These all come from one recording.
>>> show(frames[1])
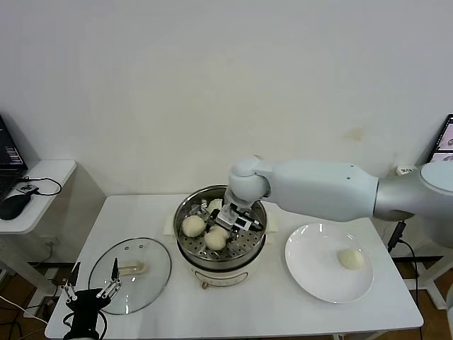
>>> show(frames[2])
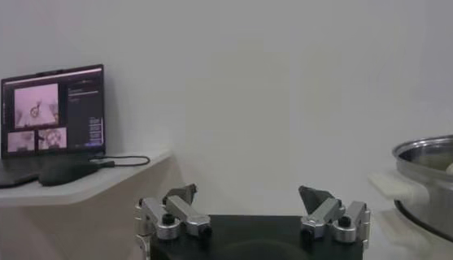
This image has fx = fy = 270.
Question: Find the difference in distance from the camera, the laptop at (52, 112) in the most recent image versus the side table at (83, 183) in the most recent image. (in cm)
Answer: Approximately 30.1 centimetres

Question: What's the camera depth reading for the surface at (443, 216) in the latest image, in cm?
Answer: Approximately 27.5 centimetres

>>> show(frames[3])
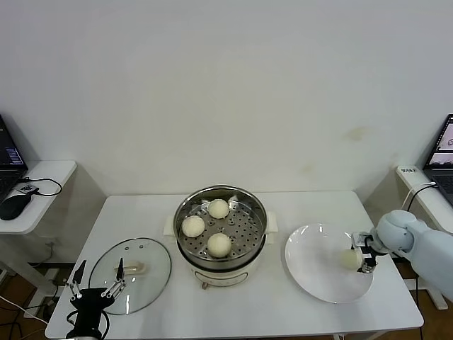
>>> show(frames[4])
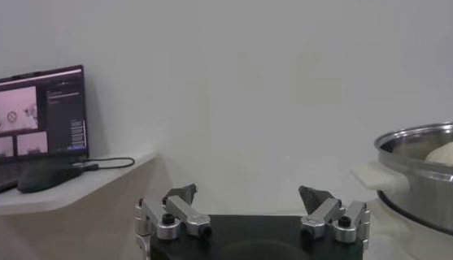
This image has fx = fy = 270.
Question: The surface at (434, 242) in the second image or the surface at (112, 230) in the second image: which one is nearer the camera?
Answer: The surface at (434, 242) in the second image

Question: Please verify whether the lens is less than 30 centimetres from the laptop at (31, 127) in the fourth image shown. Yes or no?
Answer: No

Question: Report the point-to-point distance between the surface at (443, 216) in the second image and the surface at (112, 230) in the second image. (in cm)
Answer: Approximately 82.1 centimetres

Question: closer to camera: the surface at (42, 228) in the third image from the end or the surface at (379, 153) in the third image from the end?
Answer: The surface at (379, 153) in the third image from the end

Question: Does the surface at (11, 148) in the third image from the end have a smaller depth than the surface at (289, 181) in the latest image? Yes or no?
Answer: No

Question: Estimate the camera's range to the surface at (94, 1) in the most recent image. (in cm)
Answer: Approximately 73.6 centimetres

